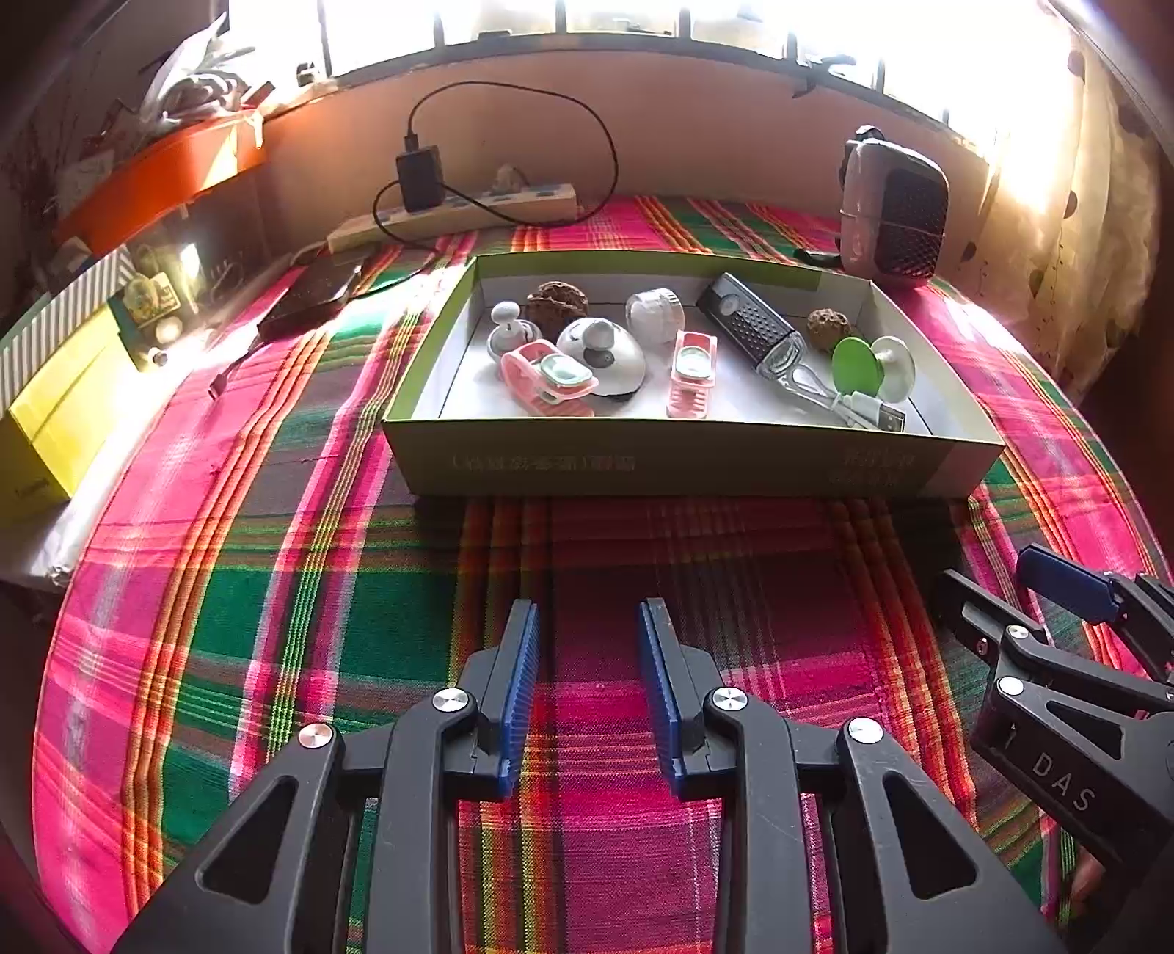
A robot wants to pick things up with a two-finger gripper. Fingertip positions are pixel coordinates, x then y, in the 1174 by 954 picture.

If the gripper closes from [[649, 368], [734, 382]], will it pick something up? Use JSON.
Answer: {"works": true}

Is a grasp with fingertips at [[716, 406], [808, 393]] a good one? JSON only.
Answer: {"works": false, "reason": "finger_hits_object"}

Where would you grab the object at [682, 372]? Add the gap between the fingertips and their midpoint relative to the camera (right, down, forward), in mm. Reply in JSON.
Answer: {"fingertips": [[644, 381], [734, 396]], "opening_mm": 40, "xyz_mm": [45, -48, 188]}

